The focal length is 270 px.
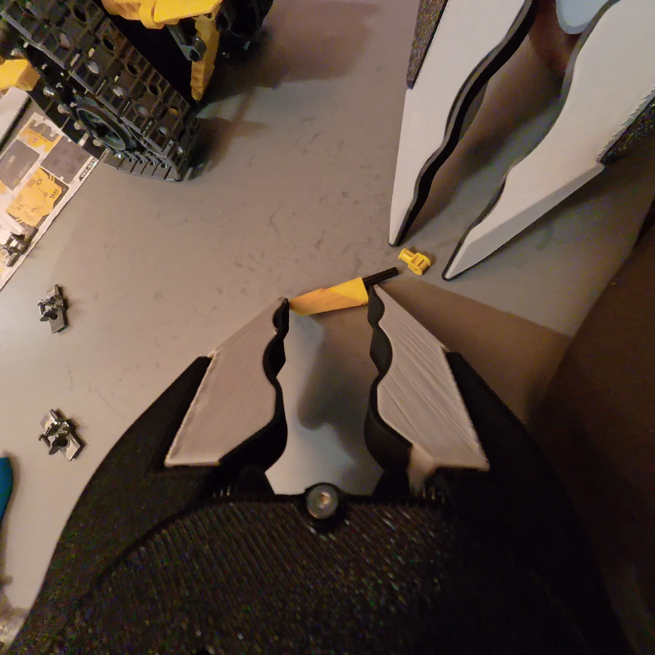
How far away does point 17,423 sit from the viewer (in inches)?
7.43

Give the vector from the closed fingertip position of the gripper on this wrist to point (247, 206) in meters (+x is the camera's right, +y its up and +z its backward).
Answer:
(-0.054, 0.067, -0.033)

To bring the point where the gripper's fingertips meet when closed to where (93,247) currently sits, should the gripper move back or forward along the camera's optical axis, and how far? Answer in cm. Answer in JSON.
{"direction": "forward", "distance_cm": 5.8}

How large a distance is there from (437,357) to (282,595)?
0.244 feet

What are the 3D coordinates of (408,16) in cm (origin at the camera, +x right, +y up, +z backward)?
(5.6, 21.5, -19.0)

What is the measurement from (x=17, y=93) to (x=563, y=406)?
1.719 ft

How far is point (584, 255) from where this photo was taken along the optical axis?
131mm

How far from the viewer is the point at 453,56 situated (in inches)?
3.89

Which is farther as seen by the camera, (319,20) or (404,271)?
(319,20)

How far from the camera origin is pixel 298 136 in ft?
0.618

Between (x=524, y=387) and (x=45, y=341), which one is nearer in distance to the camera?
(x=524, y=387)

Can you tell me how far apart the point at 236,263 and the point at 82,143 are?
0.538 ft

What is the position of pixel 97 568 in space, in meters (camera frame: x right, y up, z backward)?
(-0.039, -0.041, -0.047)

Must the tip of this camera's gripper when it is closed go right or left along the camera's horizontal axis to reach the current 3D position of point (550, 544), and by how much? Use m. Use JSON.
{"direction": "right", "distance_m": 0.041}

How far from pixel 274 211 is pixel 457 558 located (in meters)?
0.185

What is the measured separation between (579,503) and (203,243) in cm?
22.9

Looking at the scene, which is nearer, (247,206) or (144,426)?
(144,426)

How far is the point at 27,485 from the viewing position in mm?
175

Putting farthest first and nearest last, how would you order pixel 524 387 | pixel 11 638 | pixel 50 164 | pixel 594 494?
pixel 50 164 → pixel 11 638 → pixel 524 387 → pixel 594 494

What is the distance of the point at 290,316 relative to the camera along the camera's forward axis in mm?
160

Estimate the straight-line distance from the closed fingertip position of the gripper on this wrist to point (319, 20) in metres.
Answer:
0.227

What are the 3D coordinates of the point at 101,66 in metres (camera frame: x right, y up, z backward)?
(-0.119, 0.137, -0.145)

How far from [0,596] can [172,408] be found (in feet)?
0.724

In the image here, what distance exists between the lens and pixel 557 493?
0.187ft

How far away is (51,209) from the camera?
0.764 ft

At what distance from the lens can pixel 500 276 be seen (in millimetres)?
138

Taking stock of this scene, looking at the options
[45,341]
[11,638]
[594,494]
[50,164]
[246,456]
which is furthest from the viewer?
[50,164]
